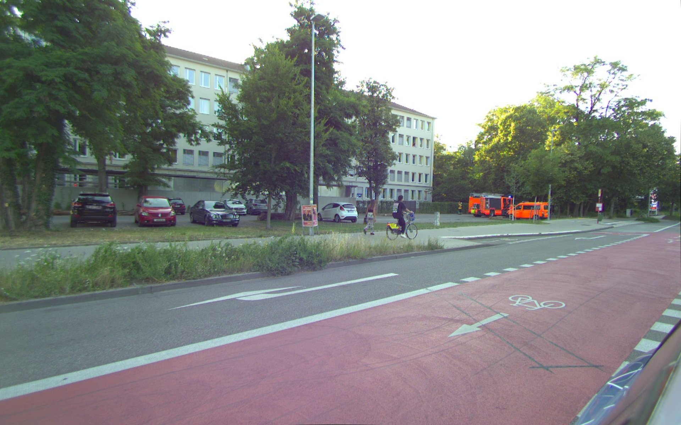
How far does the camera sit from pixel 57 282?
5929 mm

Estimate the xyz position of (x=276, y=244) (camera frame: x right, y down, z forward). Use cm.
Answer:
(-135, 80, 807)

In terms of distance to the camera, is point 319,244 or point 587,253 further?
point 587,253

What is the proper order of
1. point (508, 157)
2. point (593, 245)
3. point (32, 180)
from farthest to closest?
point (508, 157) → point (593, 245) → point (32, 180)

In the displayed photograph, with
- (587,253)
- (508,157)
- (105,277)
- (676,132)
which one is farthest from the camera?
(508,157)

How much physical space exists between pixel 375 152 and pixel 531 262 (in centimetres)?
3244

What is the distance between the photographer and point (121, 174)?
36096 mm

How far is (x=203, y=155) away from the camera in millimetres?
44545

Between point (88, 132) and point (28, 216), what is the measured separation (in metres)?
3.96

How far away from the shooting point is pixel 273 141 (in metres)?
17.3

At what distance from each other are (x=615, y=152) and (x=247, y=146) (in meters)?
49.2

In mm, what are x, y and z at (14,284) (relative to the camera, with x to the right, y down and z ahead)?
(-5133, 1165, 5619)

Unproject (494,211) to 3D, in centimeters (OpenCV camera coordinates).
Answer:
(2162, 47, 4803)

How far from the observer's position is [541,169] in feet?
97.8

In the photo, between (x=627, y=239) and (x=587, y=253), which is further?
(x=627, y=239)

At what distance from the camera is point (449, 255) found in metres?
11.1

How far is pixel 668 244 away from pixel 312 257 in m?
16.1

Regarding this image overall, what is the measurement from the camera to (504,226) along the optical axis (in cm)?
2326

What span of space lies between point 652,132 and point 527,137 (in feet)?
49.1

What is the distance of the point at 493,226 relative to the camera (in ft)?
74.7

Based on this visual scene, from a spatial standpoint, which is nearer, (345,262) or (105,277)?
(105,277)

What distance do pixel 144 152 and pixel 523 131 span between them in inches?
2106

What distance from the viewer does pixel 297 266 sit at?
8369 millimetres
